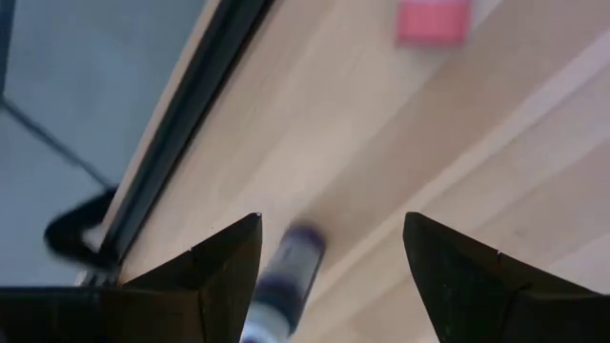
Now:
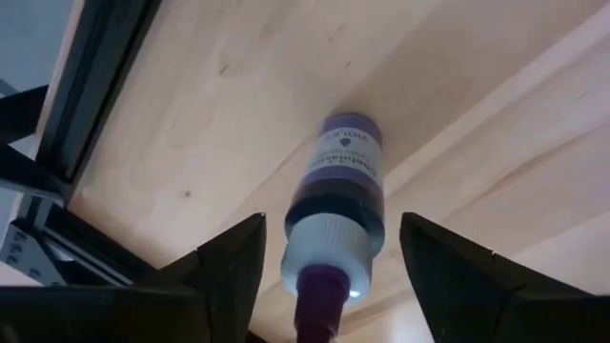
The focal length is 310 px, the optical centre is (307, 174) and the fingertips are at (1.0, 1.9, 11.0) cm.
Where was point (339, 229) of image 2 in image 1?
[268, 322]
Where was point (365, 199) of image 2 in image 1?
[289, 302]
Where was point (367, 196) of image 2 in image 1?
[290, 300]
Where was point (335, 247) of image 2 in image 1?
[264, 332]
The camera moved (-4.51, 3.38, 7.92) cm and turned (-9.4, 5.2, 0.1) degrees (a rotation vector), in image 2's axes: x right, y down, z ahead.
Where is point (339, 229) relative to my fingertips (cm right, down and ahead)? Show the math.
Same point in image 1: (268, 322)
Lens distortion: small
Corrected for the turn = (268, 322) rotated by (9.4, -5.2, -0.1) degrees = (242, 265)
Parallax in x = 242 - 339 = -97 px
Pixels from centre = 242 - 307 = -65 px
Depth = (focal length * move right - pixels from centre * move ahead) / parallax = (310 * (-4.51) - (-65) * 7.92) / (-97) = (-1398.1 - (-514.8)) / (-97) = -883.3 / (-97) = 9.1 cm
Right of the camera = (x - centre x) * depth / focal length = (339 - 307) * 9.1 / 310 = 0.9 cm
Down from the camera = (y - centre y) * depth / focal length = (229 - 174) * 9.1 / 310 = 1.6 cm
From the fingertips = (right, down, depth) - fingertips = (0.9, 1.6, 9.1) - (1.0, 1.9, 11.0) = (-0.1, -0.3, -1.9) cm
Between the fingers? yes
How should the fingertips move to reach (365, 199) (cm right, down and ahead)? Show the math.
Same point in image 1: (289, 302)
Lens distortion: small
Corrected for the turn = (289, 302) rotated by (9.4, -5.2, -0.1) degrees = (262, 247)
Parallax in x = 262 - 365 = -103 px
Pixels from centre = 262 - 307 = -45 px
Depth = (focal length * move right - pixels from centre * move ahead) / parallax = (310 * (-4.51) - (-45) * 7.92) / (-103) = (-1398.1 - (-356.4)) / (-103) = -1041.7 / (-103) = 10.1 cm
Right of the camera = (x - centre x) * depth / focal length = (365 - 307) * 10.1 / 310 = 1.9 cm
Down from the camera = (y - centre y) * depth / focal length = (199 - 174) * 10.1 / 310 = 0.8 cm
From the fingertips = (right, down, depth) - fingertips = (1.9, 0.8, 10.1) - (1.0, 1.9, 11.0) = (0.9, -1.1, -0.9) cm
Between the fingers? maybe
